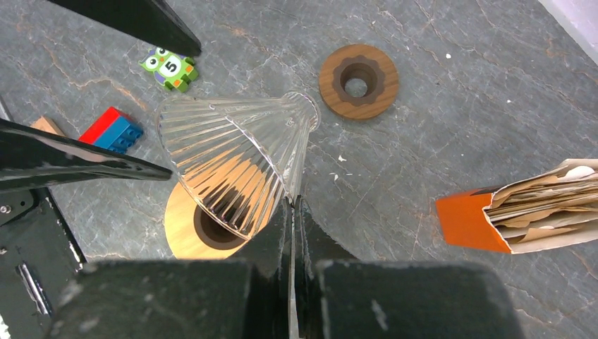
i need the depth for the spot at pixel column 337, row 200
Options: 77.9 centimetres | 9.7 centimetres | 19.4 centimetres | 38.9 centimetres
38.9 centimetres
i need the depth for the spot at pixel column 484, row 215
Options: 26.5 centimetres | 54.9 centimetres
26.5 centimetres
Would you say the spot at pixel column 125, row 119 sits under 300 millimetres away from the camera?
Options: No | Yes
No
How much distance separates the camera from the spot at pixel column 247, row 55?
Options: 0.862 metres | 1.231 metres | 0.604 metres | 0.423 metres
0.423 metres
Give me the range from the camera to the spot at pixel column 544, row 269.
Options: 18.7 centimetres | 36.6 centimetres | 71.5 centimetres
36.6 centimetres
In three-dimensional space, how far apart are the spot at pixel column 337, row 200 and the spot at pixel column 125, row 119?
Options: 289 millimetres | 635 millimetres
289 millimetres
